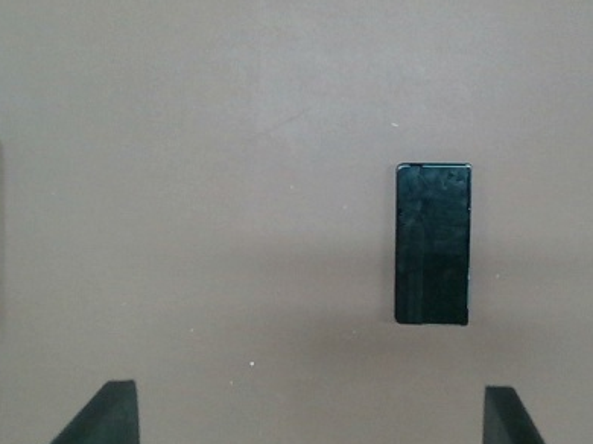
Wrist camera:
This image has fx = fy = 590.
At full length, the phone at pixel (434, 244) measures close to 15.6 centimetres.
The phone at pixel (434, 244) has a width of 7.0 centimetres.
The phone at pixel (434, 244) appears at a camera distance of 57.1 centimetres.
